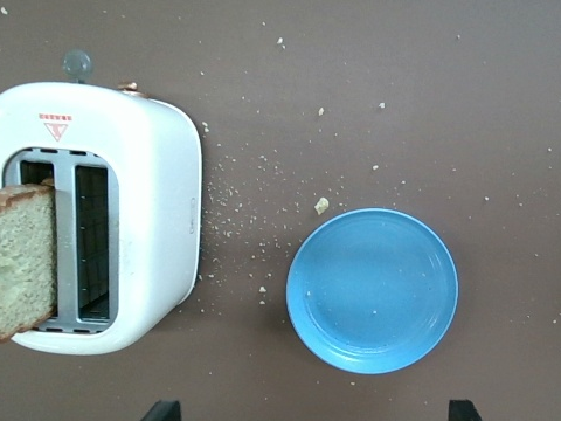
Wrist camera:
In image pixel coordinates, with x growing rightward, does the toaster at pixel (119, 151) have a smaller x value than the toasted slice at pixel (12, 227)?
=> no
If you flipped this picture across its horizontal axis, on which side of the toasted slice at pixel (12, 227) would the toaster at pixel (119, 151) be: right or left?
=> right
If air were blown at the blue plate at pixel (373, 280) from the outside inward toward the photo's middle, which way would the blue plate at pixel (373, 280) be pushed, left or right?
=> left
Reading the photo as a north-up map, which of the toasted slice at pixel (12, 227) or the toaster at pixel (119, 151) would you reach first when walking in from its southern edge?
=> the toasted slice
Say the blue plate at pixel (373, 280) is blown rightward. Does it drift toward the middle or the edge of the image?
=> the edge
